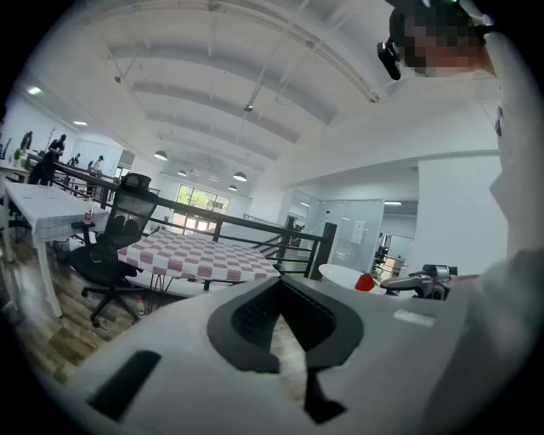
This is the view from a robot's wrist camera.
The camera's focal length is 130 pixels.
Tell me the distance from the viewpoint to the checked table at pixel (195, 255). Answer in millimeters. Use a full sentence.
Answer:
The estimated depth of the checked table at pixel (195, 255) from the camera is 831 millimeters.
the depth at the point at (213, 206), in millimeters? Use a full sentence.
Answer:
The point at (213, 206) is at a depth of 6658 millimeters.
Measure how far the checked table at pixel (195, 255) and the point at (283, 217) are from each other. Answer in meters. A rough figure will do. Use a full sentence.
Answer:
Measured point to point, the checked table at pixel (195, 255) and the point at (283, 217) are 3.89 meters apart.
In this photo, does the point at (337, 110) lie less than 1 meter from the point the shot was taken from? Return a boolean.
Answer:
False
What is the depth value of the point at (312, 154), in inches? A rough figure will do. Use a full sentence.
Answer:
The point at (312, 154) sits 119 inches from the camera.
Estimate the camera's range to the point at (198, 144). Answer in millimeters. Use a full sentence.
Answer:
The point at (198, 144) has a depth from the camera of 4894 millimeters.
